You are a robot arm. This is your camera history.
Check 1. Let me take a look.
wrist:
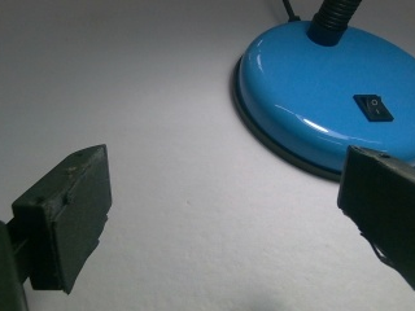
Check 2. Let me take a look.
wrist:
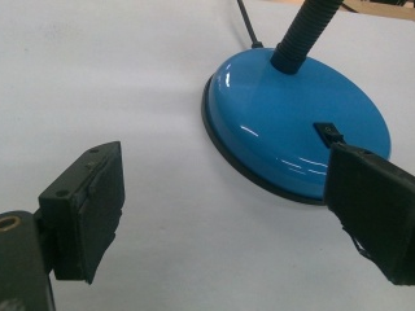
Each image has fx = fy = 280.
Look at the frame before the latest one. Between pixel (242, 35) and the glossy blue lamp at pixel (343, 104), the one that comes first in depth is the glossy blue lamp at pixel (343, 104).
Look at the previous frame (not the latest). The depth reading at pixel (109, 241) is 0.125 m.
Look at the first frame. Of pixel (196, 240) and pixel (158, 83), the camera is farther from pixel (158, 83).
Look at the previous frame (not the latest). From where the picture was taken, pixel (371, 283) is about 0.131 m away.
